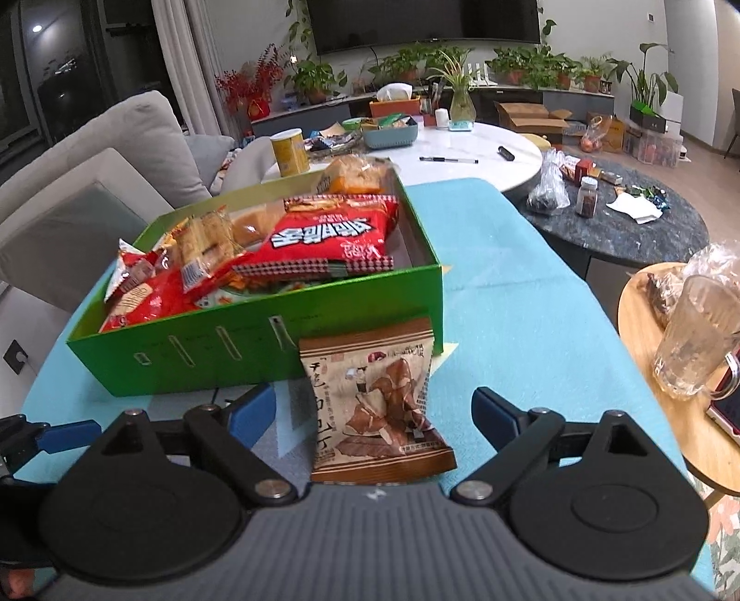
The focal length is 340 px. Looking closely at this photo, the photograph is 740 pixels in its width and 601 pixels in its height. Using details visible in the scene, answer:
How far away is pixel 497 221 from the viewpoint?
13.00 inches

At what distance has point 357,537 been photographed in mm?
45

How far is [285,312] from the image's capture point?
0.595 ft

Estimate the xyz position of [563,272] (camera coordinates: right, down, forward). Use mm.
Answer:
(159, -30, 257)

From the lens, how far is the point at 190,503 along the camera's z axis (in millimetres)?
46

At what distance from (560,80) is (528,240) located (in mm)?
2411

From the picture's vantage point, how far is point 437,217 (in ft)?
1.159

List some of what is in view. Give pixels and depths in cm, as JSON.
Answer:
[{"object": "brown snack pouch", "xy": [381, 407], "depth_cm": 17.3}, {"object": "green box", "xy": [208, 356], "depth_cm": 19.8}]

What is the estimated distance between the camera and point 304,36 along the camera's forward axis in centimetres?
173.2

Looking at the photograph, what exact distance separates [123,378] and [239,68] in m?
2.488

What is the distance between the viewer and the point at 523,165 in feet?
2.266

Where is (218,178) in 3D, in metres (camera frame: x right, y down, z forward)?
(-0.380, -0.317, 0.737)

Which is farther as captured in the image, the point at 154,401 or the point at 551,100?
the point at 551,100

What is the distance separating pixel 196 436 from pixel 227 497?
30 millimetres

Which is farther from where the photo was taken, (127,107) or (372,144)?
(372,144)

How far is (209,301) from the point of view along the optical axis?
0.206 m

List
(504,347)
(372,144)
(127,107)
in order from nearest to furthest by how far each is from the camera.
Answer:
(504,347) < (127,107) < (372,144)

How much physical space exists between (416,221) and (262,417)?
0.508ft
